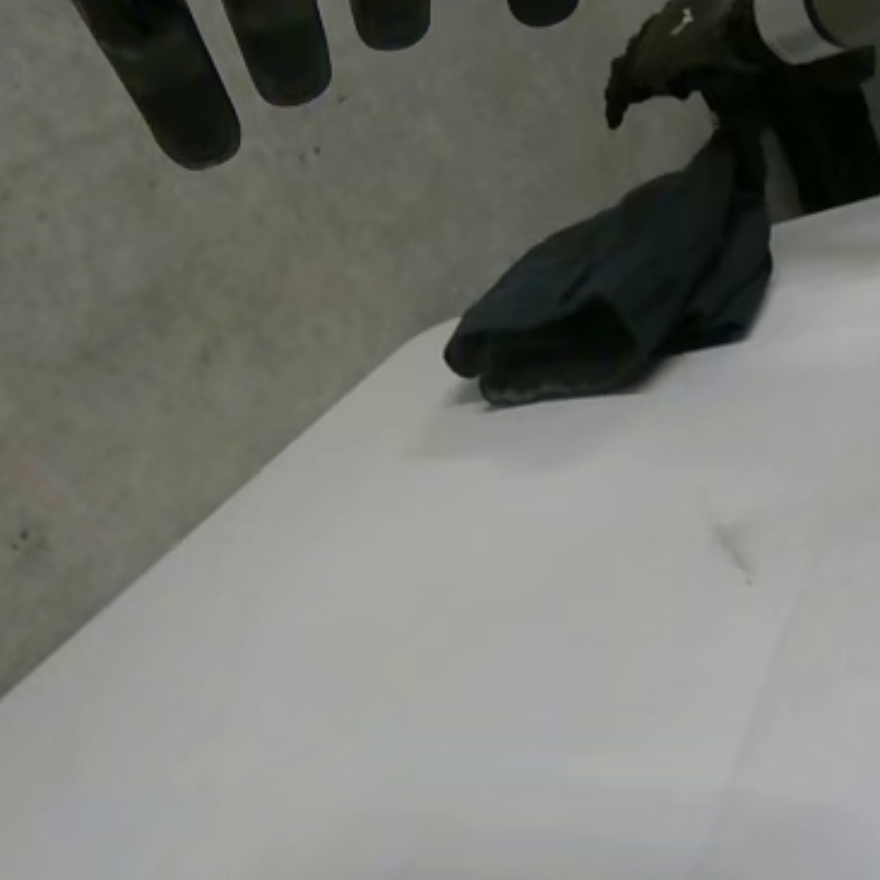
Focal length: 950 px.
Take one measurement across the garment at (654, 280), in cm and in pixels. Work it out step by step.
Real size ≈ 23.3 cm
Edge pixels: (482, 390), (766, 209)
Apparent size = √((766 - 482)² + (390 - 209)²) = 337 px
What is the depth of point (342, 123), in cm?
96.6
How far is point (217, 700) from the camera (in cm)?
47.7
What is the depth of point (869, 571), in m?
0.35
